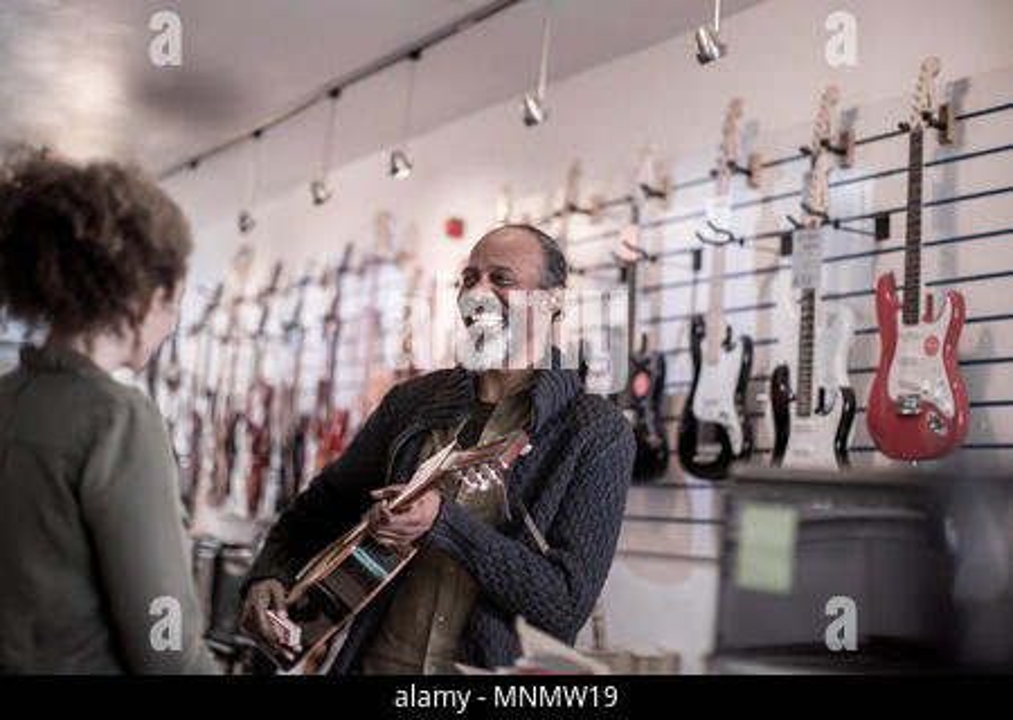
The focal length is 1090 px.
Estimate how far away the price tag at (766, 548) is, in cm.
103.7
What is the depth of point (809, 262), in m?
3.633
